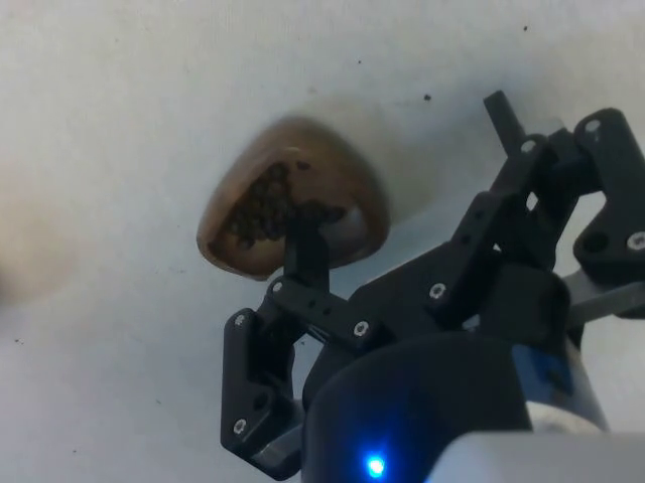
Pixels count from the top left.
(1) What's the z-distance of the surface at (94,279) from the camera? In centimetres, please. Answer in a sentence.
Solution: The surface at (94,279) sits 35.2 cm from the camera.
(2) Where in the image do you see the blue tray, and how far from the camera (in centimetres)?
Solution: I don't see the blue tray anywhere in the frame.
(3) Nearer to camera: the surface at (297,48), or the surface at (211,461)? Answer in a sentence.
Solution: Comparing the surface at (297,48) and the surface at (211,461), the smaller distance from the camera belongs to the surface at (297,48).
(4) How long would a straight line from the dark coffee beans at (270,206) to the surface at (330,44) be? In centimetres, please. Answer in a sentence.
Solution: distance from the dark coffee beans at (270,206) to the surface at (330,44) is roughly 8.4 cm
